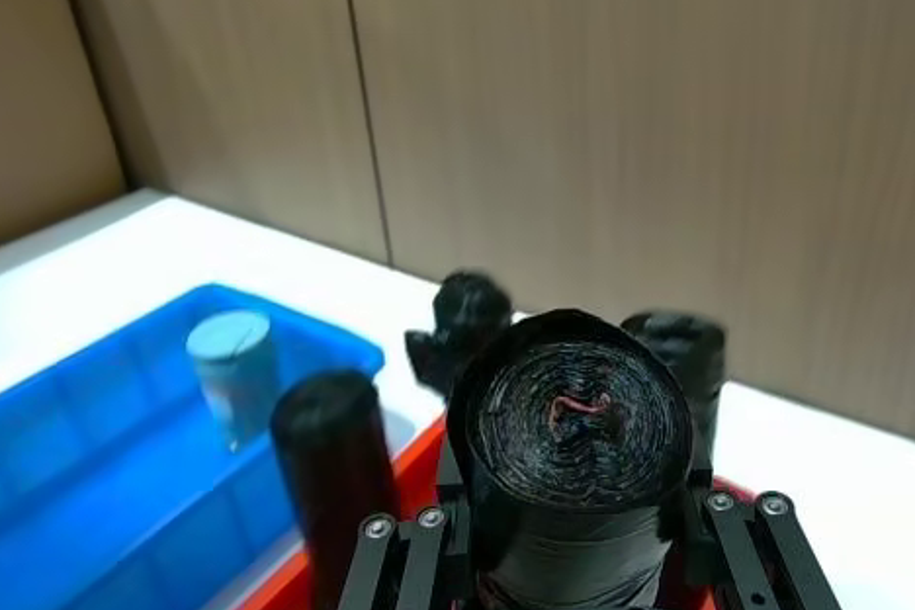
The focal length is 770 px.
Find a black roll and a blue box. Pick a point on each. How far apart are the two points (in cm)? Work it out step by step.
Black roll: at (325, 423), depth ≈ 28.2 cm
Blue box: at (98, 511), depth ≈ 46.0 cm
Offset across the image ≈ 21.7 cm
Depth offset = 46.0 − 28.2 = 17.8 cm
Total distance = √(offset across the image² + depth offset²) = √(21.7² + 17.8²) = 28.1 cm
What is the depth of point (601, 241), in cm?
56.1
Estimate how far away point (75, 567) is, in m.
0.426
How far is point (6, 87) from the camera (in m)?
0.755
